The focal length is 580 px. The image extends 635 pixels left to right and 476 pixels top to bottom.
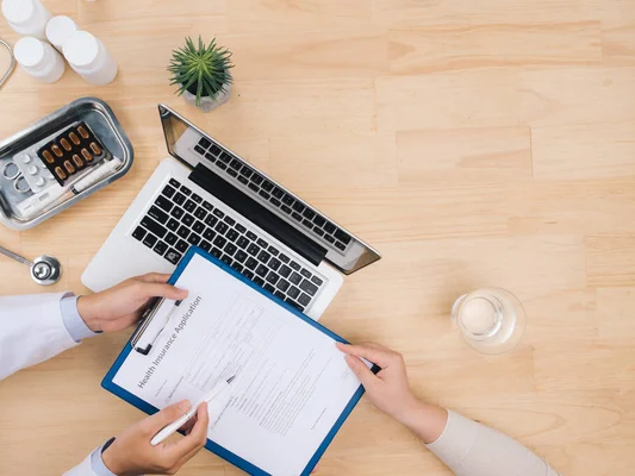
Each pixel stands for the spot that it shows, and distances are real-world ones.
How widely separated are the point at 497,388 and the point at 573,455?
6.7 inches

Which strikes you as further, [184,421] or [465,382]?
[465,382]

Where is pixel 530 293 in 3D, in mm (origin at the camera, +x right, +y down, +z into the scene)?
(351, 91, 962)

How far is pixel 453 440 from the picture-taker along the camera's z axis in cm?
91

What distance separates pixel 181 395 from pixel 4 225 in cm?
40

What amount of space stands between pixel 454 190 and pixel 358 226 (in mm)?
168

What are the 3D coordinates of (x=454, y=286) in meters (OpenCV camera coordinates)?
(0.22, 0.08, 0.95)

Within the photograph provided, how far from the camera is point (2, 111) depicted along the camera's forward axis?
0.92m

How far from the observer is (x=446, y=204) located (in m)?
0.95

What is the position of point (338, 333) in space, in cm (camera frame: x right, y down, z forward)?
(3, 15, 94)

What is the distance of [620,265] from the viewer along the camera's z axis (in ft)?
3.17

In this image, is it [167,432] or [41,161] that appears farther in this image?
[41,161]

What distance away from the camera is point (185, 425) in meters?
0.82

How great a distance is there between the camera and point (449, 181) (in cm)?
95

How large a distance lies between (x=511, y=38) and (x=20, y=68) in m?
0.79

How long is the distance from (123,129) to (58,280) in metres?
0.26

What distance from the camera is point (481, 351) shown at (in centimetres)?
94

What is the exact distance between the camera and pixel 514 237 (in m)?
0.96

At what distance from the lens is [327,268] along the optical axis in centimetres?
91

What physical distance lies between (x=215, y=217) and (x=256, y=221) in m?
0.06

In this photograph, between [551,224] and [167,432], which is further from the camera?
[551,224]
